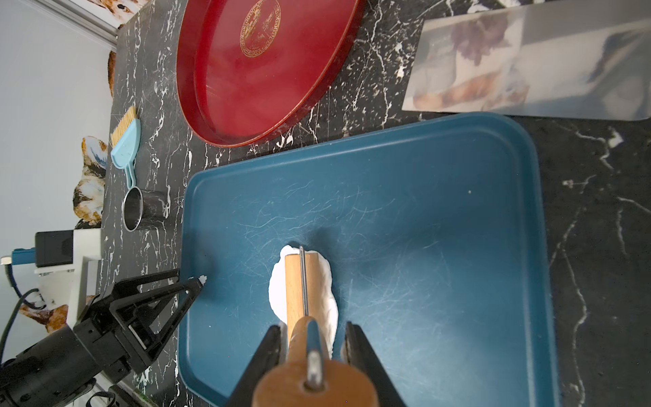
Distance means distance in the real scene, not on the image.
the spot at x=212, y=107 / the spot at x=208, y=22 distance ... 5in
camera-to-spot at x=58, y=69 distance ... 21in
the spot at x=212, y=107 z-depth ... 13in
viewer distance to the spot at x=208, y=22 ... 14in
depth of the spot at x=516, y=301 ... 6in
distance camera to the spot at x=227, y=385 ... 11in
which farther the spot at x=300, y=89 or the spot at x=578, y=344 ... the spot at x=300, y=89
